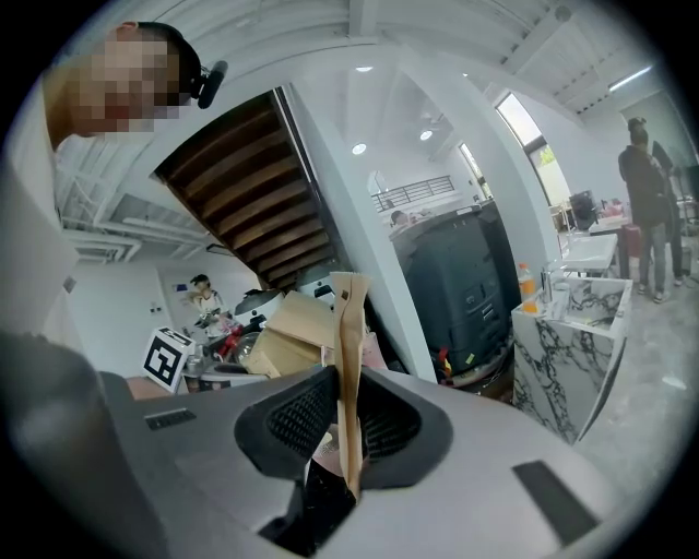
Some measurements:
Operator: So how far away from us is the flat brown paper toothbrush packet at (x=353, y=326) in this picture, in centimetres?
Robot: 7.7 centimetres
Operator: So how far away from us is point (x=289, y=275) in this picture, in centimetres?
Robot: 248.5 centimetres
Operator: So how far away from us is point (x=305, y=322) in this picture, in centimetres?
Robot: 61.6 centimetres
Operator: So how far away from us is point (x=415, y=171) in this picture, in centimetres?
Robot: 351.5 centimetres
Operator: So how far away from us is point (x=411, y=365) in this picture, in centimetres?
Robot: 88.3 centimetres
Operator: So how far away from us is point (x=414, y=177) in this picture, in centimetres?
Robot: 355.0 centimetres
